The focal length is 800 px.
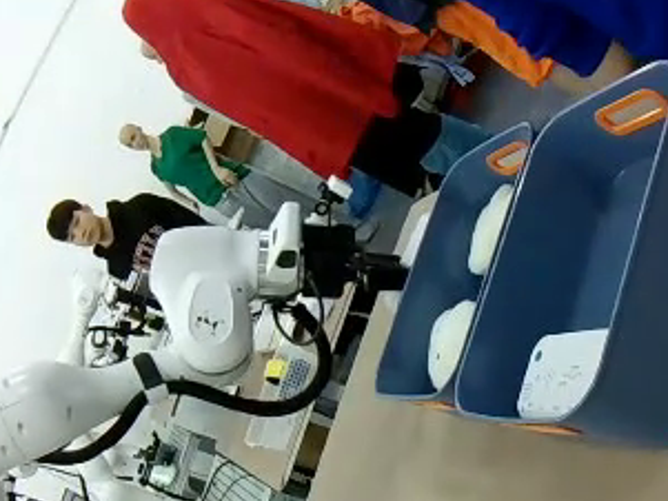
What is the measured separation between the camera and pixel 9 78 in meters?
4.740

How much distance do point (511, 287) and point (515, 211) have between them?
0.066 meters

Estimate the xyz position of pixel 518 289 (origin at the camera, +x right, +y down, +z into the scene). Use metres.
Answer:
(0.154, 0.031, 0.663)

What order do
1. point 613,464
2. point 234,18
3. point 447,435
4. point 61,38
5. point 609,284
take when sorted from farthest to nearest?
1. point 61,38
2. point 234,18
3. point 447,435
4. point 609,284
5. point 613,464

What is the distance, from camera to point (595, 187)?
0.700 metres

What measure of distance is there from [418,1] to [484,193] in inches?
56.30

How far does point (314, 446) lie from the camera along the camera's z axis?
2.006m

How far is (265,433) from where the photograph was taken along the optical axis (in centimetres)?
219.5

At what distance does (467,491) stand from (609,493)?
222 millimetres

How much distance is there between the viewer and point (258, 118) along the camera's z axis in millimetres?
2736

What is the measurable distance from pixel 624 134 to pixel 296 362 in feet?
5.077

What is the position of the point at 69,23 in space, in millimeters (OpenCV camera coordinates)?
(-1705, -1472, 4855)

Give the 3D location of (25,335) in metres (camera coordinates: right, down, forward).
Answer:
(-1.926, 0.480, 4.742)

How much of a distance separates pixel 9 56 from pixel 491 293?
4.813 m

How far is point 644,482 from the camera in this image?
1.670 feet

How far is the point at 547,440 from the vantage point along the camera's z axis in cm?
64.9

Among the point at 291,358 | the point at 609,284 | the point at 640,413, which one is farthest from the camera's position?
the point at 291,358

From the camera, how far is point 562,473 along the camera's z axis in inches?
23.84

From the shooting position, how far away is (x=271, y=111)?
2.717m

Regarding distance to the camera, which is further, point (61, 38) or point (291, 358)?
point (61, 38)

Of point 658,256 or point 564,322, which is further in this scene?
point 564,322

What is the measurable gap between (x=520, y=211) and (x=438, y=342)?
7.44 inches

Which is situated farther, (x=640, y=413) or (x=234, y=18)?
(x=234, y=18)
